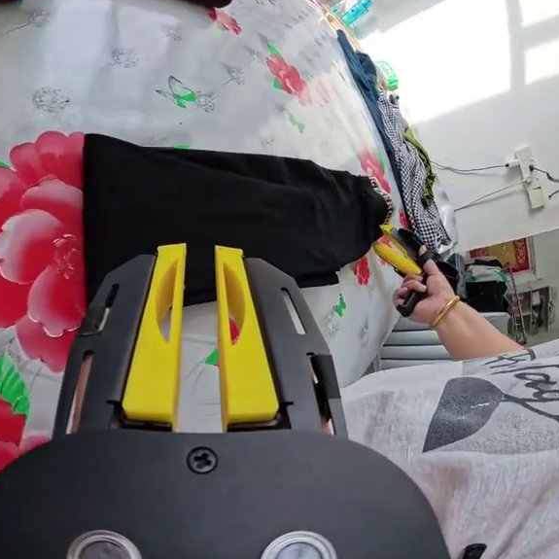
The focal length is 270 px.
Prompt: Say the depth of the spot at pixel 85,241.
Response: About 7.3 inches.

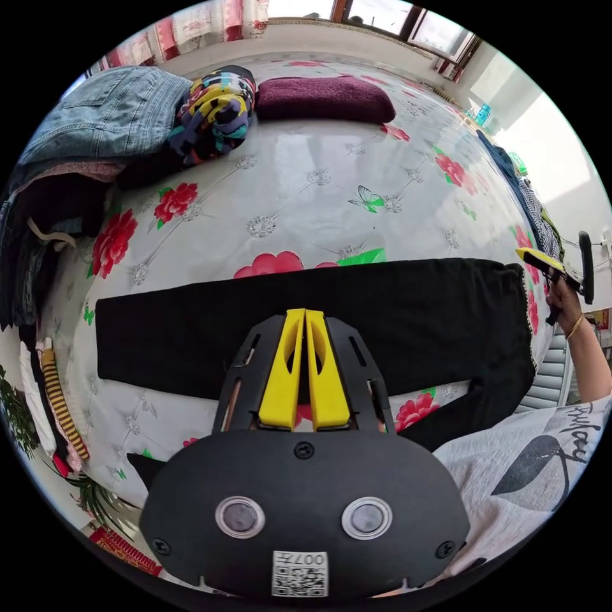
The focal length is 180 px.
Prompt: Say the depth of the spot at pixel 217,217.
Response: About 8.6 inches.

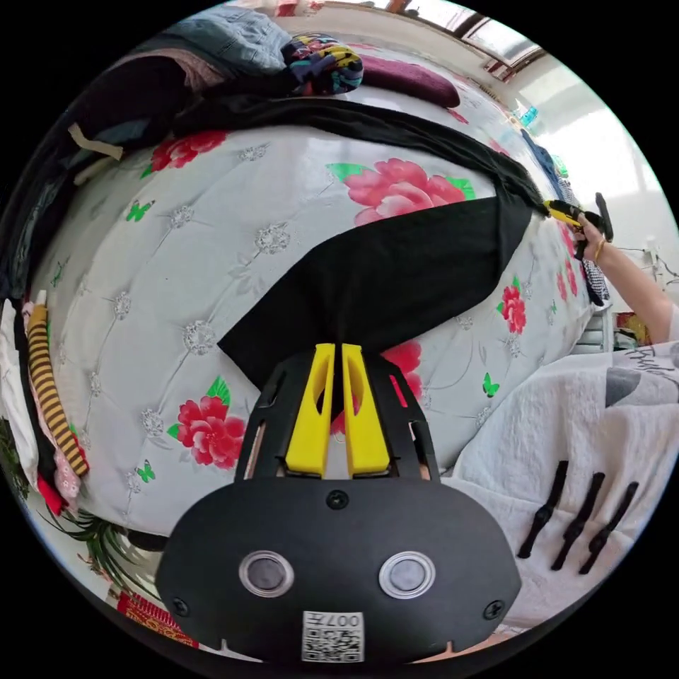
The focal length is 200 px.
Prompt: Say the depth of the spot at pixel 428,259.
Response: About 8.6 inches.

